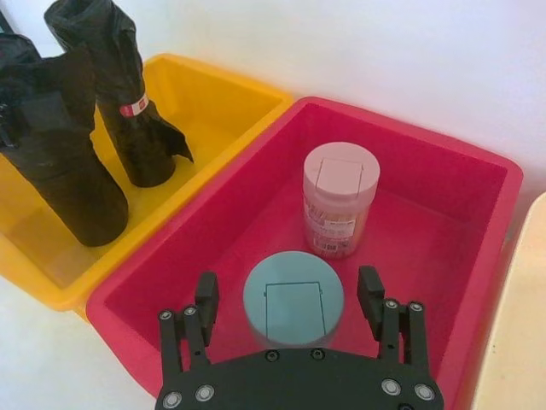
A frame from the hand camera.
Given point (204, 132) and point (235, 285), the farther one from the lens is point (204, 132).
The Euclidean distance from point (135, 201) to point (204, 132) measures 4 inches.
Point (53, 39) appears at a camera distance of 22 inches.
